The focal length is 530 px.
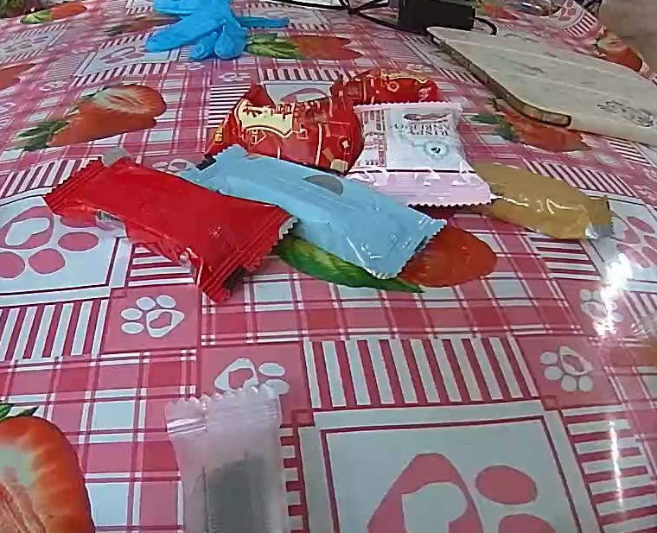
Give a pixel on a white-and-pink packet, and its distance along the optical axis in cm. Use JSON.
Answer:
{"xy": [417, 152], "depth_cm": 19.7}

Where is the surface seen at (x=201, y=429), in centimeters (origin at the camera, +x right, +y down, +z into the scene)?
(-3.1, 4.0, 12.3)

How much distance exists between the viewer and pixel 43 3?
5.805 feet

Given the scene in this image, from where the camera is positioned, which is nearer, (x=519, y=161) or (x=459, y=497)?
(x=459, y=497)

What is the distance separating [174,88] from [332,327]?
0.697 feet

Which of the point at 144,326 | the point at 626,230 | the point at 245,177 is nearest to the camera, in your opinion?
the point at 144,326

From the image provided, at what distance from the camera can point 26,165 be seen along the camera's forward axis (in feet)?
0.736

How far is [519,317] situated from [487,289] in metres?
0.015

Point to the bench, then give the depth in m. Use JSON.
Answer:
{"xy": [451, 346], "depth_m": 0.154}

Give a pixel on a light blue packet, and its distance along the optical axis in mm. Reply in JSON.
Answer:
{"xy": [322, 212], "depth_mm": 178}

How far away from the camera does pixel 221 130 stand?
0.218m

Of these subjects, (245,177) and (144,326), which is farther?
(245,177)

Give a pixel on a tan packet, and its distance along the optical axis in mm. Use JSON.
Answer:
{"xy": [542, 204], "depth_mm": 201}

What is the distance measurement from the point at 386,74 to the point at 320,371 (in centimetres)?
17.3

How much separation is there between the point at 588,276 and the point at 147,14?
47.8cm

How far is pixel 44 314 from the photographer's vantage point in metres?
0.150

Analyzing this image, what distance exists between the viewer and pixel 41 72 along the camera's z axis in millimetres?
346

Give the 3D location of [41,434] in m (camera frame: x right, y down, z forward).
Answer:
(-0.074, 0.041, 0.117)

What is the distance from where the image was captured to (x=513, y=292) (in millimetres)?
176

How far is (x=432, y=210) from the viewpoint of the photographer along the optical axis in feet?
0.684

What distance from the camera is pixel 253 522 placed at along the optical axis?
0.347 feet

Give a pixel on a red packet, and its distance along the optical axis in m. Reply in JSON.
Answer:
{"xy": [175, 225], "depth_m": 0.164}
